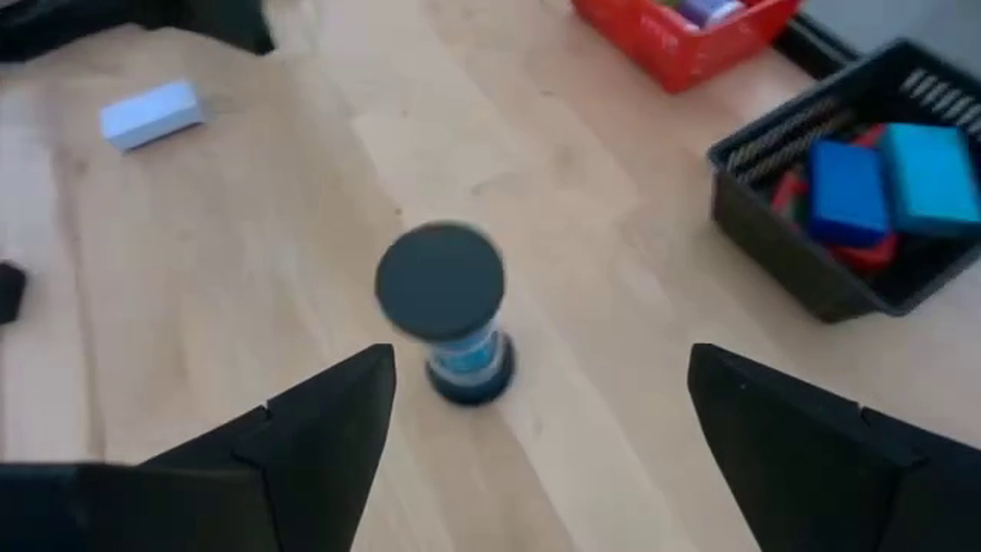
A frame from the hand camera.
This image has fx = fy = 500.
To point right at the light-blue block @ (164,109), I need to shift 0.239 m left and 0.046 m up.
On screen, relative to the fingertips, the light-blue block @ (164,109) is higher.
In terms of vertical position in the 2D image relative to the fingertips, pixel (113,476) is further down.
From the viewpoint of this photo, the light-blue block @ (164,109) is 0.343 m away.
